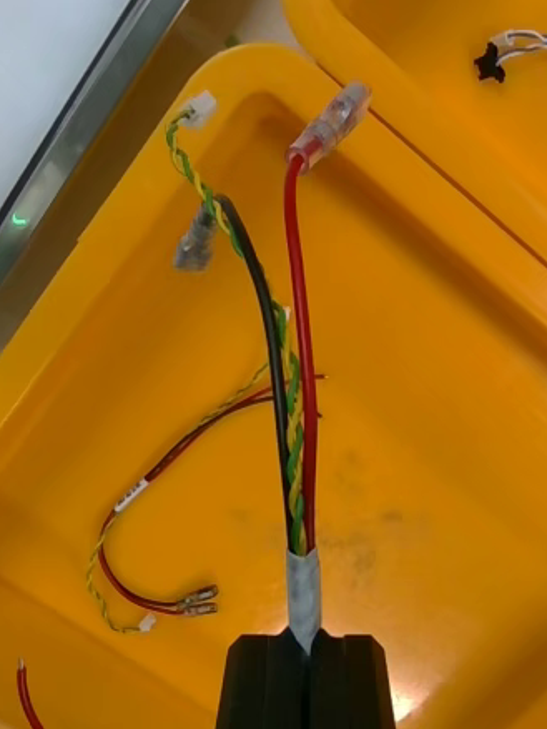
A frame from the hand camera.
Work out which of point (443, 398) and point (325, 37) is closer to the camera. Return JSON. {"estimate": "point (325, 37)"}
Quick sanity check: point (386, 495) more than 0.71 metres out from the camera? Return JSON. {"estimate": false}
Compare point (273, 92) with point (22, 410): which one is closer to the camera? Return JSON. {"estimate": "point (273, 92)"}
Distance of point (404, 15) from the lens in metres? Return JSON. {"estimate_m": 0.250}
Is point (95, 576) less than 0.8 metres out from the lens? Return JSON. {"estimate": true}
